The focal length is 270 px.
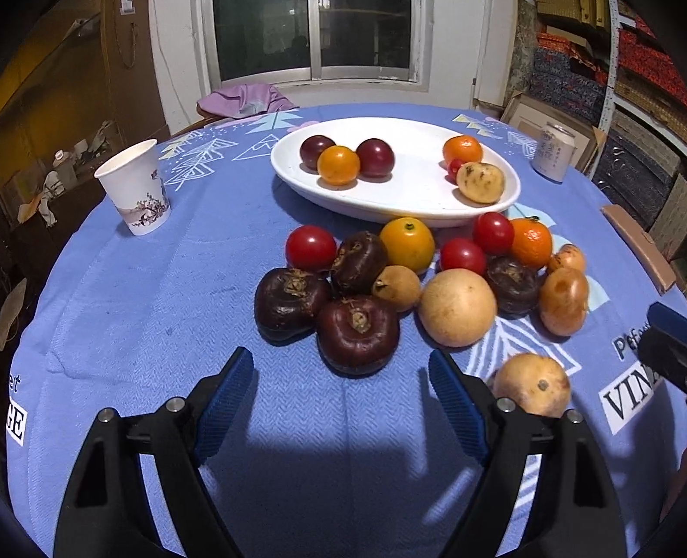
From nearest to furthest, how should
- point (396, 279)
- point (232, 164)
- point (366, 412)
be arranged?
point (366, 412) → point (396, 279) → point (232, 164)

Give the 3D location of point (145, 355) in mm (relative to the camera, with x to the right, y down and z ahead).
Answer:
(-125, 48, 130)

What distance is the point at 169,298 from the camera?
0.528 ft

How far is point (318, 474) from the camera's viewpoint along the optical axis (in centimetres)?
9.5

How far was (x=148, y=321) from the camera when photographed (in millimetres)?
147

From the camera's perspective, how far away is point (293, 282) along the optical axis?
14.7cm

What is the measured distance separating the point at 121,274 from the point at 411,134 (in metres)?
0.38

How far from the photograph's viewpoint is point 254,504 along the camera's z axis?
8.3 centimetres

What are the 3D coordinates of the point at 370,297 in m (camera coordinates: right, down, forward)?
(0.014, 0.010, 0.137)

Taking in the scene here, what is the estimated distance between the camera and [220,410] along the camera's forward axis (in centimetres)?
7.6

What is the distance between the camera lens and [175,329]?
14.4 cm

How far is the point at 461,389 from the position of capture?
8.0cm

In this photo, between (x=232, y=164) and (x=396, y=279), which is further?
(x=232, y=164)

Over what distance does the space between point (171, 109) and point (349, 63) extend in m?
0.95

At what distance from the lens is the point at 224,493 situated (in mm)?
84

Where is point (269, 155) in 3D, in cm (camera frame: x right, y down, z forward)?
(-9.9, -16.4, 32.0)

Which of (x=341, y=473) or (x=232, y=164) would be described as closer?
(x=341, y=473)

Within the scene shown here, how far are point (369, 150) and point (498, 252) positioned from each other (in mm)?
145

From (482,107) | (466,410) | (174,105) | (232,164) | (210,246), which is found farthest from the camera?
(482,107)

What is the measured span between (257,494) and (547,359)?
152 millimetres

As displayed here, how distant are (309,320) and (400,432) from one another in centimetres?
7.2

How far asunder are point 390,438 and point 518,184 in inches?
9.31

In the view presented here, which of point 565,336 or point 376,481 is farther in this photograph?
point 565,336
